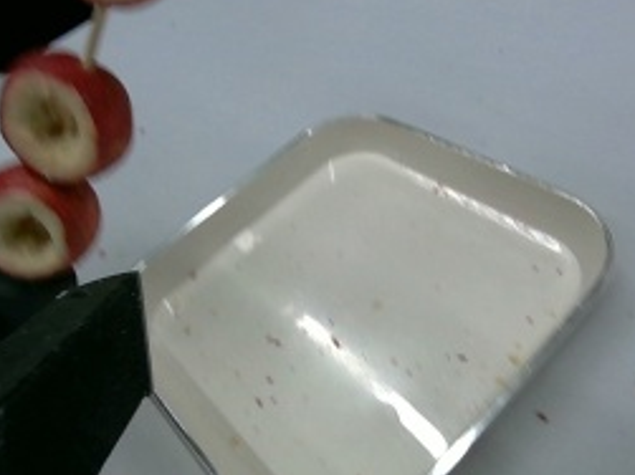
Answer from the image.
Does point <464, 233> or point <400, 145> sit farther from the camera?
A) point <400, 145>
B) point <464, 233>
A)
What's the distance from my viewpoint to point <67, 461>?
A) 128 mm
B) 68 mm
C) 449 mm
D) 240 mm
B)
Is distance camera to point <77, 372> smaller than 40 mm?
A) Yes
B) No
B)
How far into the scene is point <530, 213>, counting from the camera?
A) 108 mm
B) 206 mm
B)
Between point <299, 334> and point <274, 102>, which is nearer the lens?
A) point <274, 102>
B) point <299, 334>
B)
